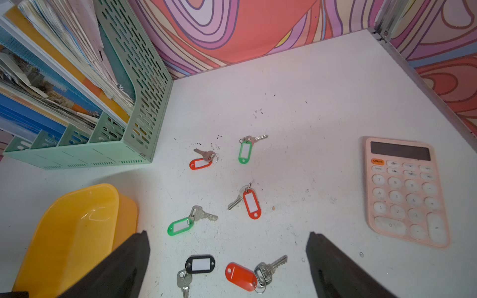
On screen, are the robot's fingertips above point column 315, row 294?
Yes.
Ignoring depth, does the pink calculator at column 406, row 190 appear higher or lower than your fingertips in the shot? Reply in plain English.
In the shot, the pink calculator at column 406, row 190 appears higher than the fingertips.
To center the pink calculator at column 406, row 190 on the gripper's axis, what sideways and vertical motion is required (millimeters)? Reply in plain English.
To center the pink calculator at column 406, row 190 on the tool axis, the gripper moves 259 millimeters right and 75 millimeters down.
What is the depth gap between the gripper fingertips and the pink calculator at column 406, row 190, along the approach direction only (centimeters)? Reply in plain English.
The pink calculator at column 406, row 190 lies ahead of the gripper tips, along the gripper axis, by 13.5 centimeters.
